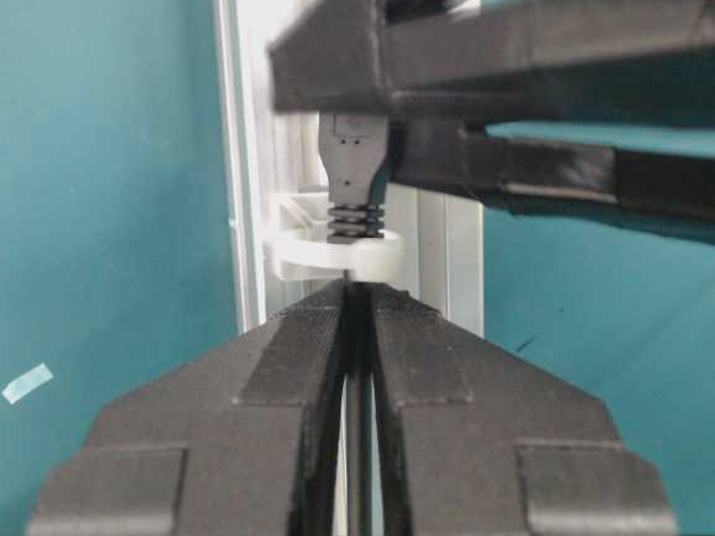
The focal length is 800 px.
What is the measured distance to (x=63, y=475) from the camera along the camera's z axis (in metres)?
0.080

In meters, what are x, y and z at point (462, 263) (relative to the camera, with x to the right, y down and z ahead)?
(0.026, -0.001, 0.201)

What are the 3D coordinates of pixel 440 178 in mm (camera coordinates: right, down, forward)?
(16, -18, 157)

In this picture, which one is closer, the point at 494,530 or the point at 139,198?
the point at 494,530

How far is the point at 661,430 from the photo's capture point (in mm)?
274

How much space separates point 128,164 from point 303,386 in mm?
112

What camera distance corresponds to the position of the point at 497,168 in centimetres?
15.4

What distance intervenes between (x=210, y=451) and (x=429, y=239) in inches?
4.78

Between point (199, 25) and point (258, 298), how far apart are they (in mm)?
69

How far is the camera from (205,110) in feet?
0.655

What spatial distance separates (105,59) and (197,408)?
12.3 centimetres

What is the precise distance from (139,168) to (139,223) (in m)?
0.014

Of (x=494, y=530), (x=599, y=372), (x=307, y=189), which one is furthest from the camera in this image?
(x=599, y=372)

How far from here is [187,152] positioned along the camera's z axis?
0.200m

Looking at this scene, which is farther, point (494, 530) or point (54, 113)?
point (54, 113)

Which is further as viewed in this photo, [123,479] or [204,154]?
[204,154]

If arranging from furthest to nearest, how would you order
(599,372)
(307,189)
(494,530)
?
(599,372)
(307,189)
(494,530)

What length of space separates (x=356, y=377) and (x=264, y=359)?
33mm

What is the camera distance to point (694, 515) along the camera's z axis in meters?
0.288

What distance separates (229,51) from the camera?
7.53 inches

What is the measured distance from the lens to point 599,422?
8.9cm

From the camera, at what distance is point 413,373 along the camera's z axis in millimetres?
107

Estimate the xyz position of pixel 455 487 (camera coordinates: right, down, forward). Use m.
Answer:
(0.010, 0.022, 0.081)
